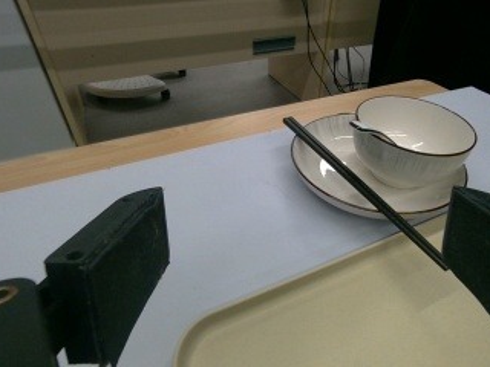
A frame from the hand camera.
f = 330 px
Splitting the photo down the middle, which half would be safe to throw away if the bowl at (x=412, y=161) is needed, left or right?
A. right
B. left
B.
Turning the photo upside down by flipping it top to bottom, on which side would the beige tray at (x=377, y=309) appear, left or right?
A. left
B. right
B.
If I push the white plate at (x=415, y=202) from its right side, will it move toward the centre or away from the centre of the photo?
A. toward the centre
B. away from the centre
A.
